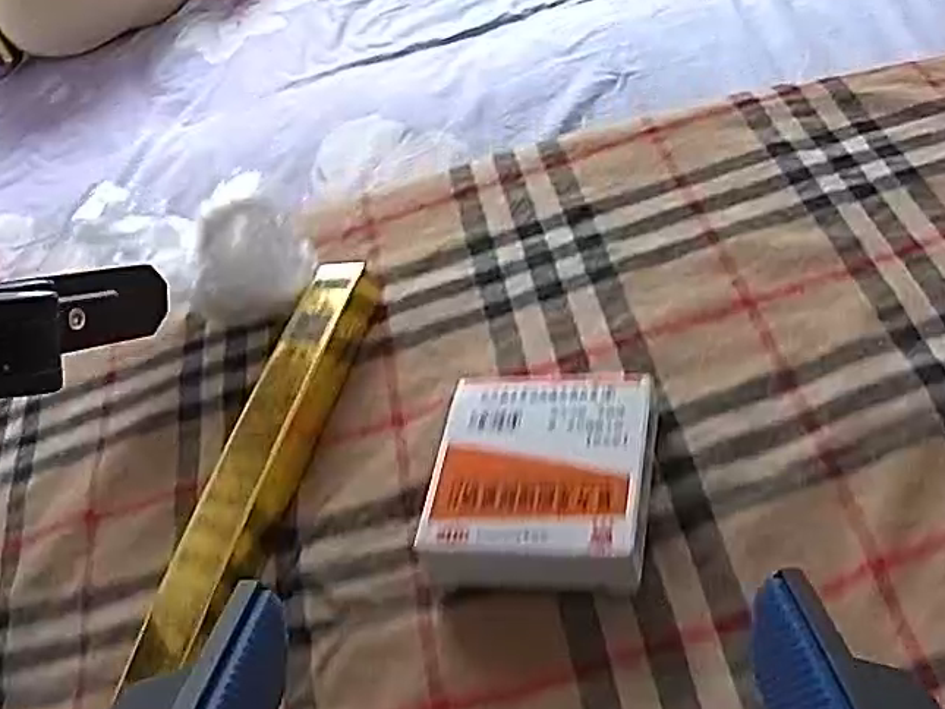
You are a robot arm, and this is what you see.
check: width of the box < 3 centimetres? No.
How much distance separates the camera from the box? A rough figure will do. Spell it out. Twenty-one centimetres.
